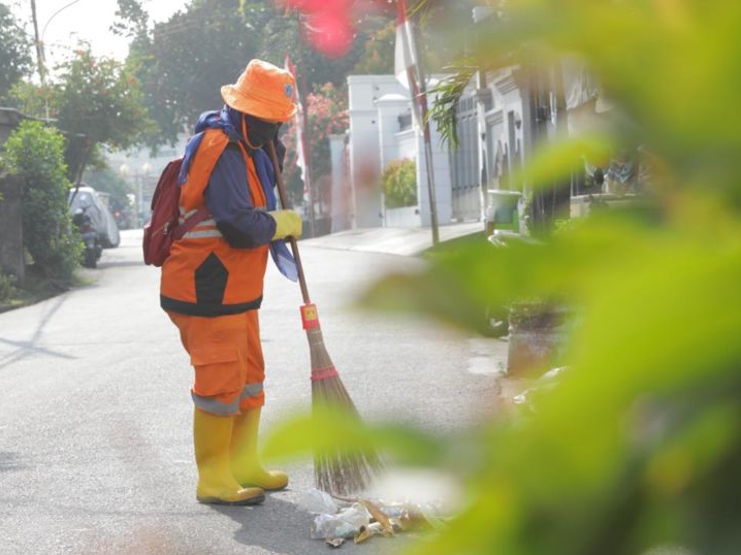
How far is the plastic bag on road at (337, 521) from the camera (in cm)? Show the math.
Opposite edges: (311, 531), (370, 516)
Real size ≈ 19.6 cm
Size in the image = √((370 - 311)² + (531 - 516)²) = 61 px
Focal length ≈ 1420 px
Distance from the camera = focal length × real size / size in the image = 1420 × 19.6 / 61 = 456.3 cm
